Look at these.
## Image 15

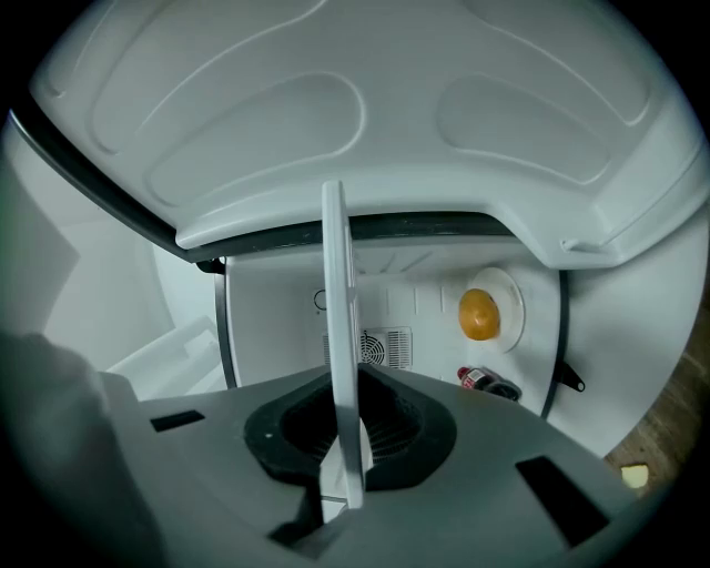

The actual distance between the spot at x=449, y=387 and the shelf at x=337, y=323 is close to 61mm.
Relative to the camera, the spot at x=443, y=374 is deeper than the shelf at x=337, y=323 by 231mm.
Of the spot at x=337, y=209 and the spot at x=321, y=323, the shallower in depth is the spot at x=337, y=209.
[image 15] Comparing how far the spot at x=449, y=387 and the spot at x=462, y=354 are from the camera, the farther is the spot at x=462, y=354.
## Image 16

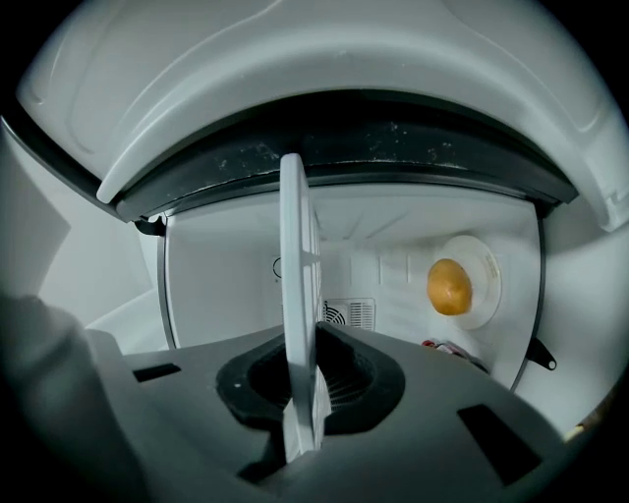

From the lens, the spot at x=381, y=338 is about 72mm away.
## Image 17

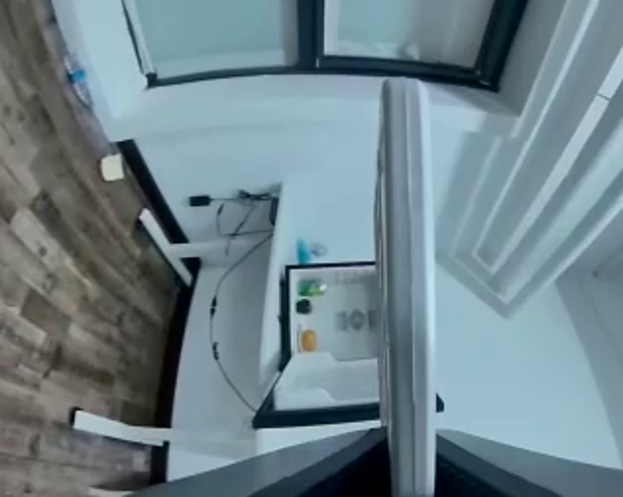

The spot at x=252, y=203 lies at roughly 1547mm from the camera.
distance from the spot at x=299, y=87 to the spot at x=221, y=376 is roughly 1381mm
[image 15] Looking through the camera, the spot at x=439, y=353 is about 312mm away.
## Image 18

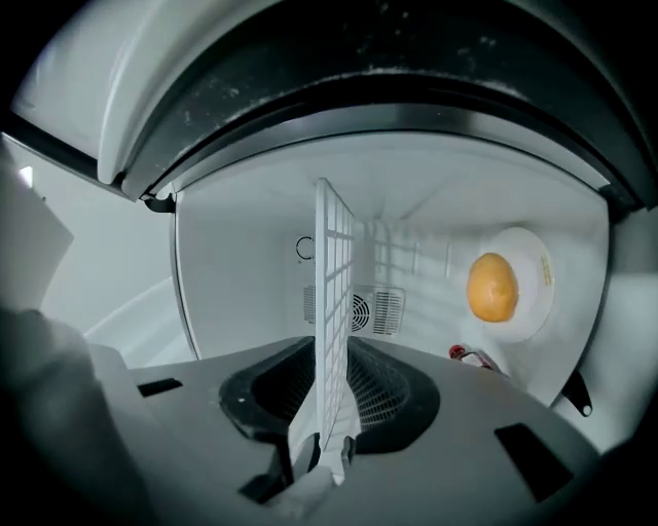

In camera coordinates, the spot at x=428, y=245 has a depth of 270mm.
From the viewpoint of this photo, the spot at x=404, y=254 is 284mm away.
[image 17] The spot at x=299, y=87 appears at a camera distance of 1174mm.
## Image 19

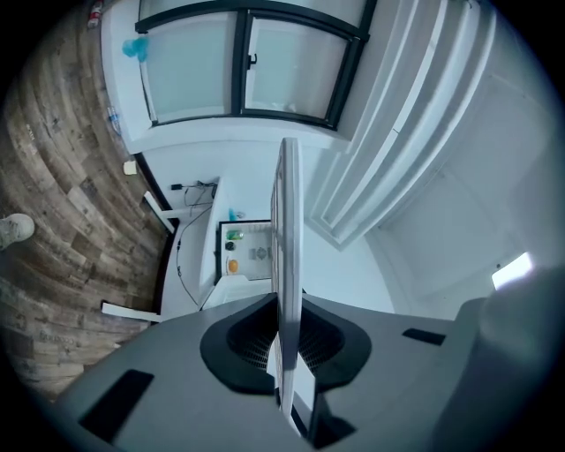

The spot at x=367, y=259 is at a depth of 1544mm.
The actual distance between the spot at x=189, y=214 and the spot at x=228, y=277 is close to 868mm.
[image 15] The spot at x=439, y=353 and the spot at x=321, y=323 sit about 256mm from each other.
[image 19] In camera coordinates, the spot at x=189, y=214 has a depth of 1137mm.
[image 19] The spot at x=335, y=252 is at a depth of 1531mm.
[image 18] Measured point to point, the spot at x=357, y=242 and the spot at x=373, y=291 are 103mm apart.
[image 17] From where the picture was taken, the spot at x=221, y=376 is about 1468mm away.
